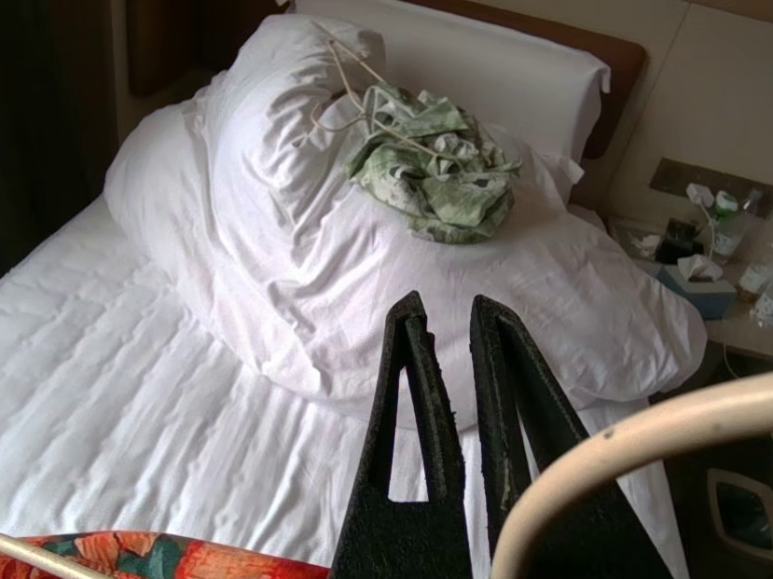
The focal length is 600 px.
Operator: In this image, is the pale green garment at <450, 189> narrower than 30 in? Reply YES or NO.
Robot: YES
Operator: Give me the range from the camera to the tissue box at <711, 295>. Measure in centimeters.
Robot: 146.4 cm.
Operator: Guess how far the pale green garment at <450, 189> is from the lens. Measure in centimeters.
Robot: I'd estimate 87.0 cm.
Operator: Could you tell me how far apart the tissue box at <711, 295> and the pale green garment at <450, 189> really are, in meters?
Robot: approx 0.907 m
